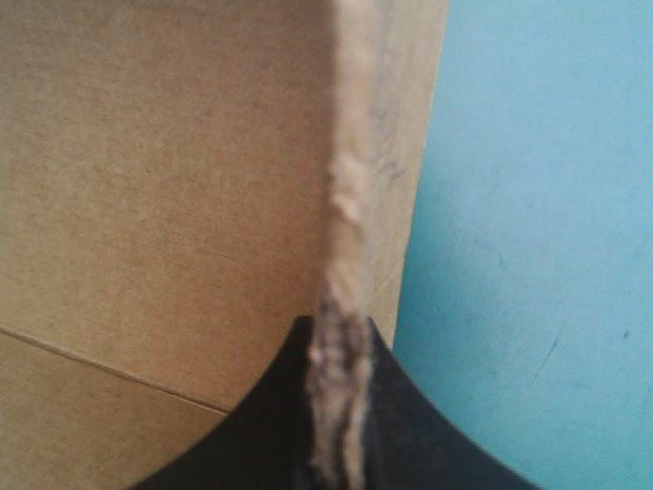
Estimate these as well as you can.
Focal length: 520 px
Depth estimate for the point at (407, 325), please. That's 12.3 inches.
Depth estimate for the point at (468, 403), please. That's 11.9 inches.
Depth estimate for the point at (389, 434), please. That's 3.0 inches.
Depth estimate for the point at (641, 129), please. That's 11.8 inches.
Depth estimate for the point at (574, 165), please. That's 12.0 inches.
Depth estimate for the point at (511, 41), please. That's 12.5 inches.
